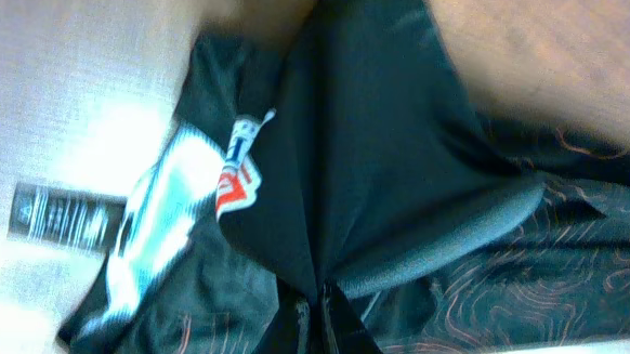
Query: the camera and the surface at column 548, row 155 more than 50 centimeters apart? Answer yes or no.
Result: no
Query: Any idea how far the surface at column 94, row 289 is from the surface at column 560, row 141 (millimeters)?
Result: Roughly 359 millimeters.
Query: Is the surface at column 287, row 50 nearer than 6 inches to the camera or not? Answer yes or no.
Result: no
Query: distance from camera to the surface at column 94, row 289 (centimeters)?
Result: Maybe 21.7 centimeters.
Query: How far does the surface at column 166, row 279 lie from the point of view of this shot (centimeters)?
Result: 22.8 centimeters from the camera.
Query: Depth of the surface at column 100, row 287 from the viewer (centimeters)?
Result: It's about 21.7 centimeters away.
